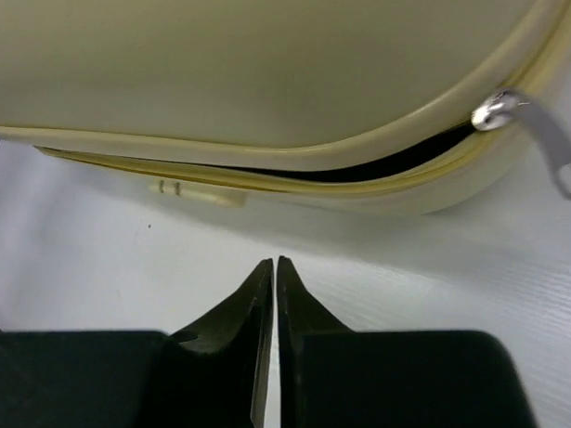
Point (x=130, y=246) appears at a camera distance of 38.5 cm.
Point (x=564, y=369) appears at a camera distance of 18.7 cm.
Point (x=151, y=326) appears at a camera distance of 34.1 cm.
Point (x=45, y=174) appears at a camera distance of 51.6 cm.
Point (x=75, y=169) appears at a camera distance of 47.8 cm.
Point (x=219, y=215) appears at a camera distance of 33.4 cm.
